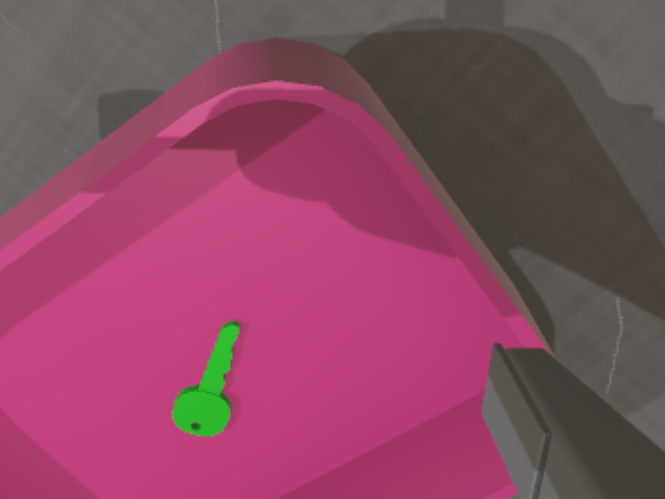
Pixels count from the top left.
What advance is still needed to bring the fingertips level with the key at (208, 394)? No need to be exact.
6 inches

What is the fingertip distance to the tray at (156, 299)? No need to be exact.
7 inches

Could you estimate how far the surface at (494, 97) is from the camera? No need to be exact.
9 inches

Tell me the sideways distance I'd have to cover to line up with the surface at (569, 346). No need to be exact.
right: 5 inches

